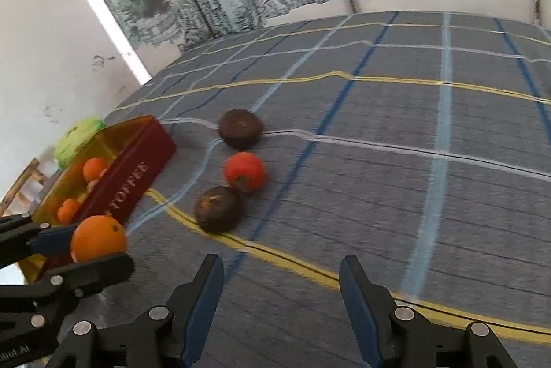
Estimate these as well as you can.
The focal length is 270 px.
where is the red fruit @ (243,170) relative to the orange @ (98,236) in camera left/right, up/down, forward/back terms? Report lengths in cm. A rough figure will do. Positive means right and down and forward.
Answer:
[+7, -4, +7]
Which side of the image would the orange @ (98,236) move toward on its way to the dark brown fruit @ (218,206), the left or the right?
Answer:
right
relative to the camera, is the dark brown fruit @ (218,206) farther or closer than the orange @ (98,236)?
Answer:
farther
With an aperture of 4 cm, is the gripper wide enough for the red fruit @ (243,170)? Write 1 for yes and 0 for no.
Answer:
1
